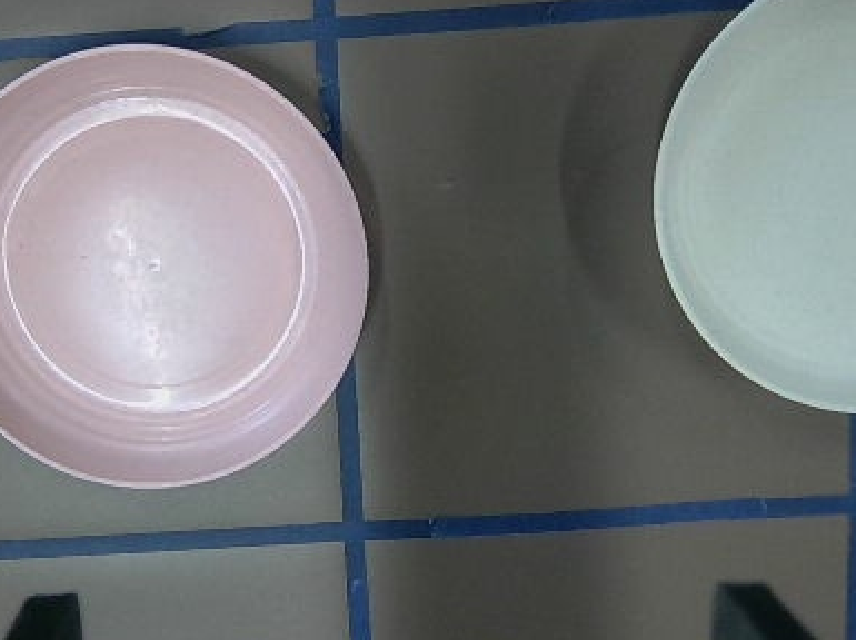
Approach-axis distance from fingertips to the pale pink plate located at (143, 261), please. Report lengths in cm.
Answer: 32.9 centimeters
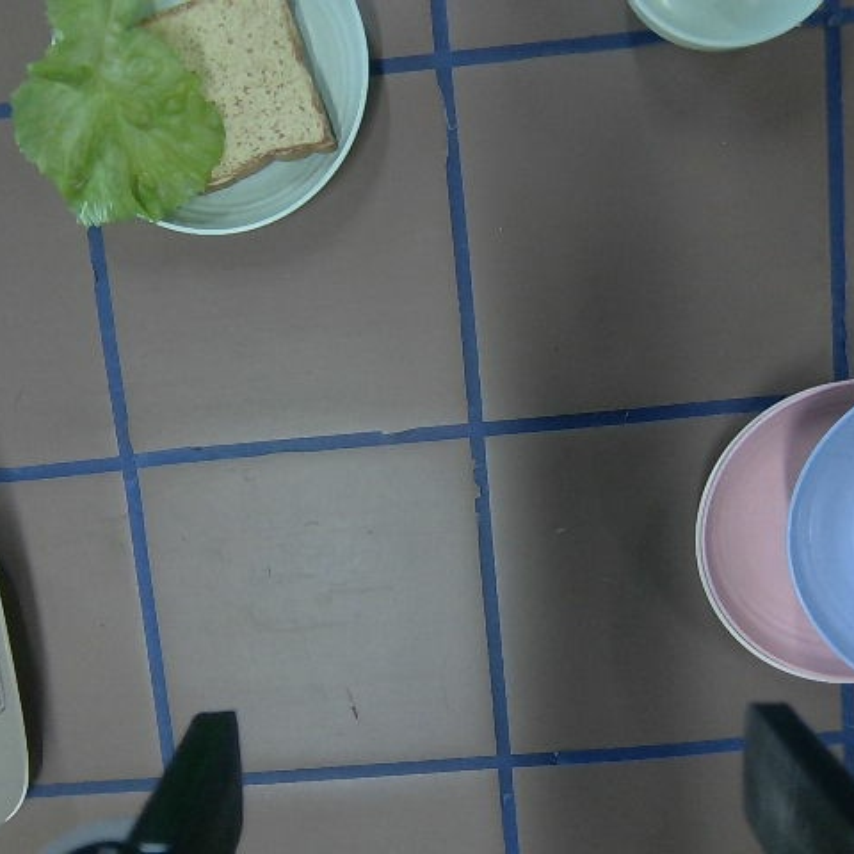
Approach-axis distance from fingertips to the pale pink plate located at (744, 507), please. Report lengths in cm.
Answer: 38.9 centimeters
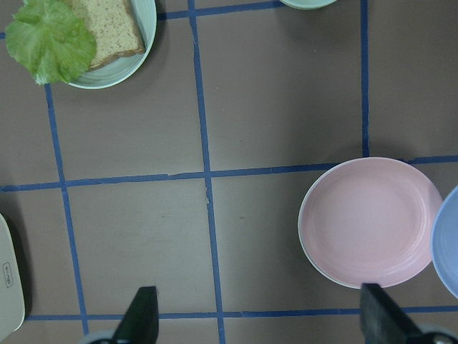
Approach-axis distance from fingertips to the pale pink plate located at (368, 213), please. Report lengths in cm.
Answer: 34.5 centimeters
